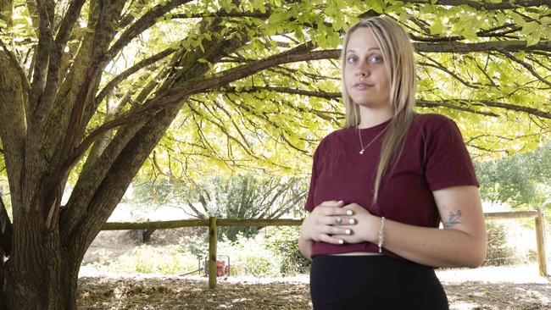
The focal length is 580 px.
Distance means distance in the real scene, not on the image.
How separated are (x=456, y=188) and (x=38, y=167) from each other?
3.31 m

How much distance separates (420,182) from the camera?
1.25 metres

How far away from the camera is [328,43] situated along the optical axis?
324cm

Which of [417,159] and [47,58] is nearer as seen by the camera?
[417,159]

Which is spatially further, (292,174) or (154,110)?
(292,174)

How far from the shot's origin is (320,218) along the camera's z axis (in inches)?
50.6

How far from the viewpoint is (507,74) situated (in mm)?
4820

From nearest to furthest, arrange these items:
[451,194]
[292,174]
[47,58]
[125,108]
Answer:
[451,194], [47,58], [125,108], [292,174]

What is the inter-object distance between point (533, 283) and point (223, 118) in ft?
15.4

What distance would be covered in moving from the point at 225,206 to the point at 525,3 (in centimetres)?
1579

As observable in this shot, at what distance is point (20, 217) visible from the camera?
4.11m

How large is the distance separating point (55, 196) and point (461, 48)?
273 cm

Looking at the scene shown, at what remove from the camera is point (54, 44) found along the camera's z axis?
9.75 ft

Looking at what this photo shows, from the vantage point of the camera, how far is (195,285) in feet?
24.8

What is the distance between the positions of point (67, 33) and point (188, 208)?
18376 mm

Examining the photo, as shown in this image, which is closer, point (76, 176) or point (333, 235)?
point (333, 235)

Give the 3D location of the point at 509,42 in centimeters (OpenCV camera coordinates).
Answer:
(126, -60, 313)

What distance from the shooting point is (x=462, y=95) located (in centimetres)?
604

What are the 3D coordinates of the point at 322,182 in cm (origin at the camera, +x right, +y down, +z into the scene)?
(11, 7, 141)

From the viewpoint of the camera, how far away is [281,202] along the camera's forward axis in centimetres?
1927

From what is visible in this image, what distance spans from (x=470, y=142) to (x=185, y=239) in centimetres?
1373

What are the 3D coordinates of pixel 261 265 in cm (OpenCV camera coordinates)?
(-30, 234, 1234)

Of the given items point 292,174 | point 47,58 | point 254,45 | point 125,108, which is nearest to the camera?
point 47,58
